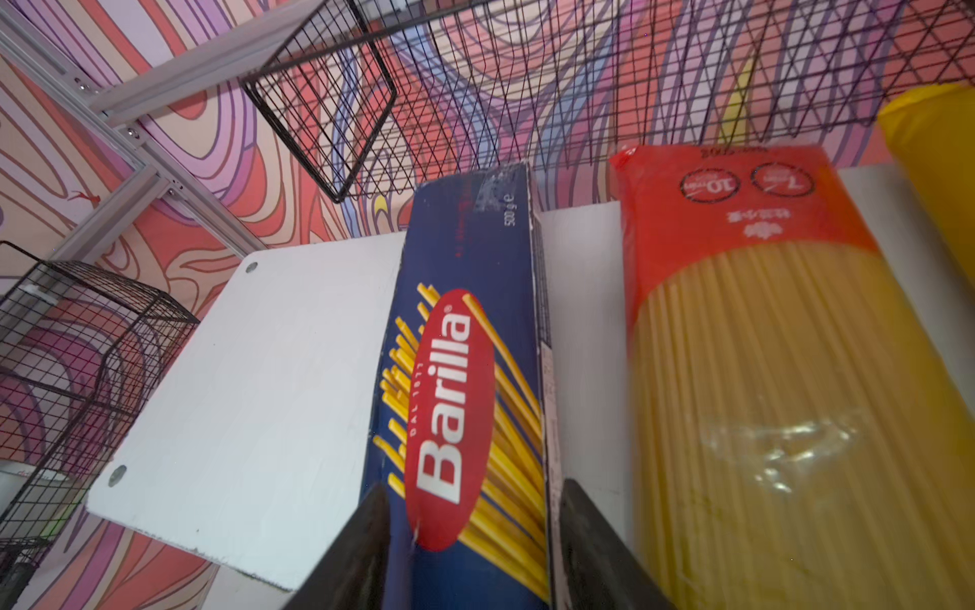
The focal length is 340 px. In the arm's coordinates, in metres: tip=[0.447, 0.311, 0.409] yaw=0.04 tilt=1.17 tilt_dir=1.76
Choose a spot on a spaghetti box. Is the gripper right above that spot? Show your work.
Spaghetti box: pixel (462, 452)
Where the gripper would land: (477, 507)
Offset right in the picture ≈ -0.004 m
Offset up in the picture ≈ 0.015 m
Picture right, in the arm's axes = (cos(yaw), sin(yaw)) = (cos(0.04), sin(0.04)) = (0.999, 0.040)
Picture up, in the arm's axes = (-sin(yaw), cos(yaw)) = (-0.040, 0.999)
Move = offset right × picture right + offset up × picture up = -0.004 × (0.999, 0.040) + 0.015 × (-0.040, 0.999) = (-0.005, 0.015) m
Target = tip + move = (0.447, 0.311) + (-0.005, 0.015) = (0.442, 0.326) m
Length of the move = √((-0.005)² + 0.015²) = 0.016 m
Lined up (within 0.02 m)? 0.016 < 0.02, so yes
